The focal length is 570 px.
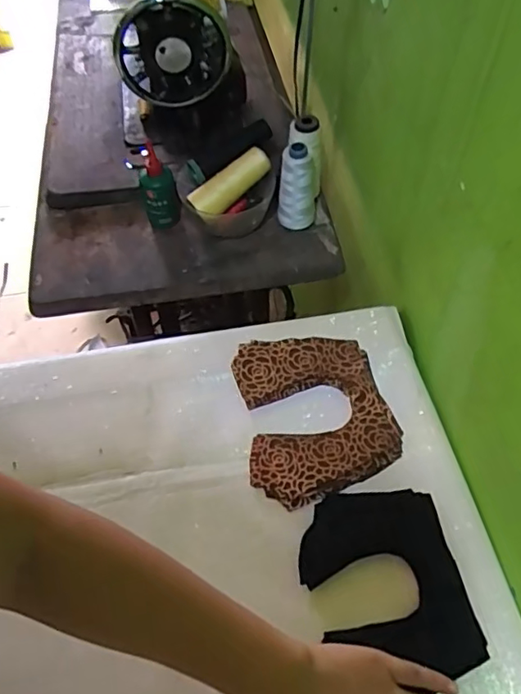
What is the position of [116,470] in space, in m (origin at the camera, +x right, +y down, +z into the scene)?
(-0.139, 0.118, 0.556)

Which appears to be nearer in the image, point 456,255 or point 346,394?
point 456,255

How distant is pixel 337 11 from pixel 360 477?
0.59 m

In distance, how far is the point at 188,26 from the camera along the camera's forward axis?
661 millimetres

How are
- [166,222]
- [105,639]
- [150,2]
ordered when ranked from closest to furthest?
1. [105,639]
2. [150,2]
3. [166,222]

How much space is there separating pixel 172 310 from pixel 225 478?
1.885 ft

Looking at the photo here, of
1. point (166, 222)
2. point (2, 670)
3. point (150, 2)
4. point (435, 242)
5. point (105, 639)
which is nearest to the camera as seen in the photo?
point (105, 639)

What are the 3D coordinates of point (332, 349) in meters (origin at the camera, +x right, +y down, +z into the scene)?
(0.075, 0.003, 0.597)

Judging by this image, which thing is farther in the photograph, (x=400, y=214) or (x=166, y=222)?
(x=166, y=222)

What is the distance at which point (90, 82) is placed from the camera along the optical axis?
0.91 meters

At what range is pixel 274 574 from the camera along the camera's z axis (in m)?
0.50

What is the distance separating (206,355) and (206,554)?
0.20 m

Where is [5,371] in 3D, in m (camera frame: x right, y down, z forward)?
(-0.275, 0.026, 0.613)

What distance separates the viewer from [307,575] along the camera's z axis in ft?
1.61

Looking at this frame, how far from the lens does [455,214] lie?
0.49 m

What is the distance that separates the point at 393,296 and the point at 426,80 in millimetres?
243

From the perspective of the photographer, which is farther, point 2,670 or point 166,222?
point 166,222

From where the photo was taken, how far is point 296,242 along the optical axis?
2.413ft

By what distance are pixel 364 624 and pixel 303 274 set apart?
1.283 ft

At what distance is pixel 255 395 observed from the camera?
1.918ft

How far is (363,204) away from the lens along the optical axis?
768mm

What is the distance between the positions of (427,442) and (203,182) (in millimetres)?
404

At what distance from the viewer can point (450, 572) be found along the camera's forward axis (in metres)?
0.48
